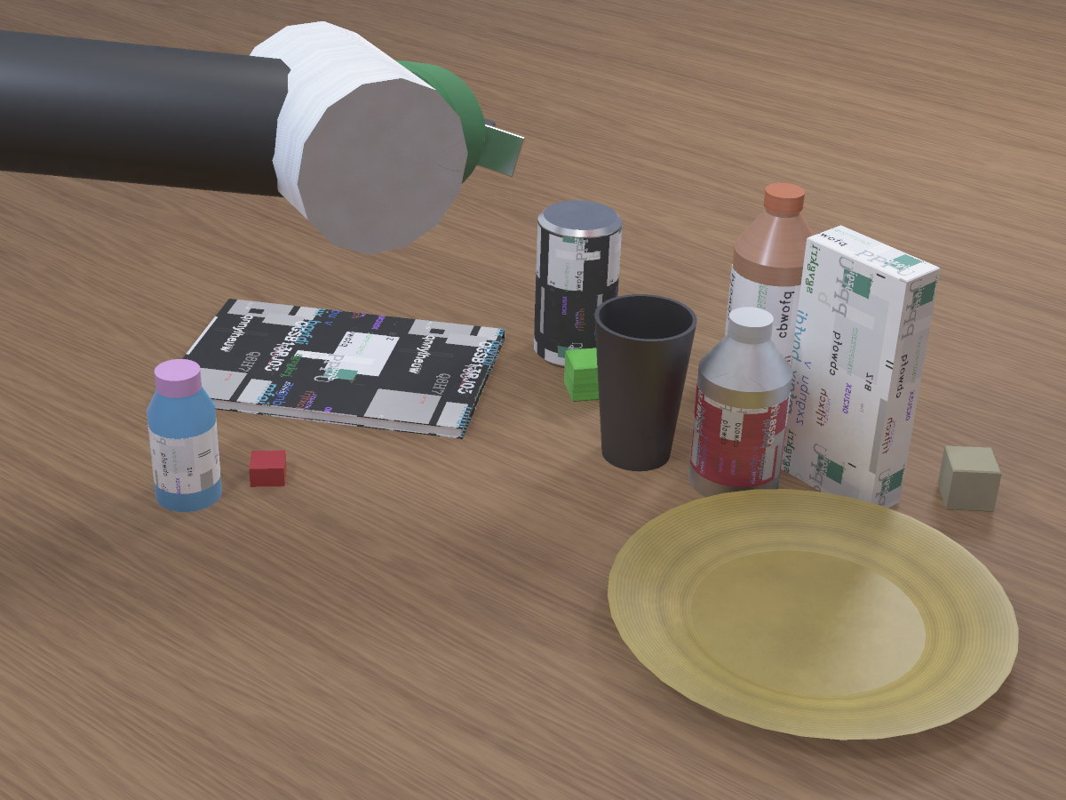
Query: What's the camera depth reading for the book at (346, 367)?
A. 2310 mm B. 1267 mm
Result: B
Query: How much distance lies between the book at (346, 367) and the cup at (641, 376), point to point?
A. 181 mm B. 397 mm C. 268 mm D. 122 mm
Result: C
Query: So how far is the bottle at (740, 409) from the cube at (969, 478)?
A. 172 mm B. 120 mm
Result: A
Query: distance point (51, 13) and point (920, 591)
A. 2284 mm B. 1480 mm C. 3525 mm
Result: B
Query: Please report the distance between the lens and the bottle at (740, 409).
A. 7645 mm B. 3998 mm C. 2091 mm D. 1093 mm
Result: D
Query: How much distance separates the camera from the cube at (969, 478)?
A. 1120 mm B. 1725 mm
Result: A
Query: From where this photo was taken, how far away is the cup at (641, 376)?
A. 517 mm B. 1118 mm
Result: B
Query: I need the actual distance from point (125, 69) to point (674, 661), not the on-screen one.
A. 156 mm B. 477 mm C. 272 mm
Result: B
